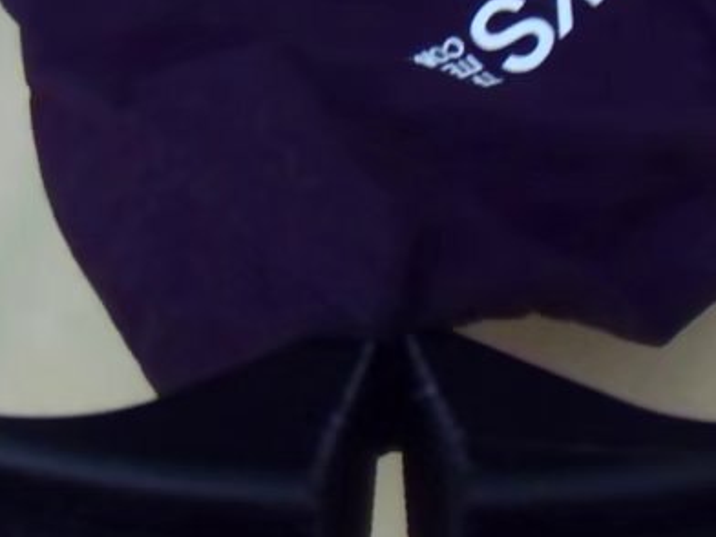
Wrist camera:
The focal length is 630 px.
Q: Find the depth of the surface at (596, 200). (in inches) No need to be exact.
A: 6 inches.
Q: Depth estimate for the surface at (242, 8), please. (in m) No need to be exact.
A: 0.20 meters.
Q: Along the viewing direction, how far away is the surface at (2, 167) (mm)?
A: 258 millimeters.
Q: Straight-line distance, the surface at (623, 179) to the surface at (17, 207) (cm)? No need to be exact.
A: 25 centimeters.
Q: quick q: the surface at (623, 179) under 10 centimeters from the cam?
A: No.
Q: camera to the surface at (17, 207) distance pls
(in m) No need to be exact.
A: 0.26 meters.
